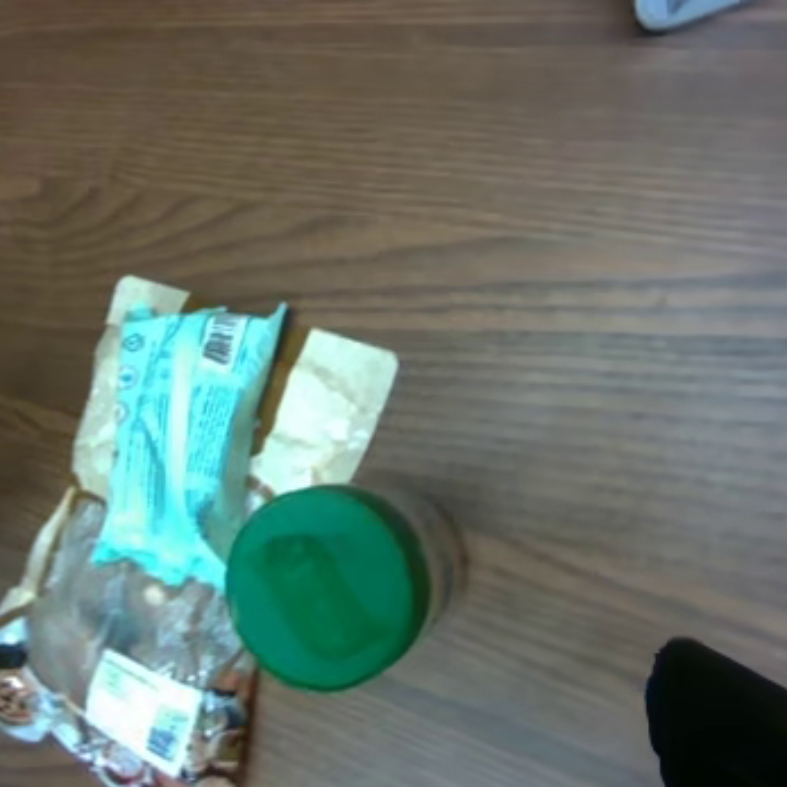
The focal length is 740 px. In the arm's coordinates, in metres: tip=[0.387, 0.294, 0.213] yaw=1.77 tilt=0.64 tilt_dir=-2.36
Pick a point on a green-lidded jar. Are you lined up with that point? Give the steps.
Green-lidded jar: pixel (345, 565)
Where the gripper would land if lowered straight down: (507, 540)
Error right in the image ≈ -0.040 m
Error up in the image ≈ -0.002 m
Image right, in the arm's axes = (cos(yaw), sin(yaw)) = (cos(1.77), sin(1.77)) = (-0.198, 0.980)
Image up, in the arm's axes = (-sin(yaw), cos(yaw)) = (-0.980, -0.198)
Move = error right × image right + error up × image up = -0.040 × (-0.198, 0.980) + (-0.002) × (-0.980, -0.198) = (0.010, -0.039) m
Target = tip + move = (0.387, 0.294) + (0.010, -0.039) = (0.397, 0.255) m
Distance to move = √(0.010² + (-0.039)²) = 0.040 m
Lined up (within 0.02 m)? 0.040 ≥ 0.02, so no
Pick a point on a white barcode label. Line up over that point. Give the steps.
White barcode label: pixel (146, 704)
Where the gripper would land if lowered straight down: (507, 540)
Error right in the image ≈ -0.146 m
Error up in the image ≈ -0.071 m
Image right, in the arm's axes = (cos(yaw), sin(yaw)) = (cos(1.77), sin(1.77)) = (-0.198, 0.980)
Image up, in the arm's axes = (-sin(yaw), cos(yaw)) = (-0.980, -0.198)
Move = error right × image right + error up × image up = -0.146 × (-0.198, 0.980) + (-0.071) × (-0.980, -0.198) = (0.098, -0.129) m
Target = tip + move = (0.387, 0.294) + (0.098, -0.129) = (0.485, 0.165) m
Distance to move = √(0.098² + (-0.129)²) = 0.162 m
Lined up before moving (within 0.02 m)? 0.162 ≥ 0.02, so no
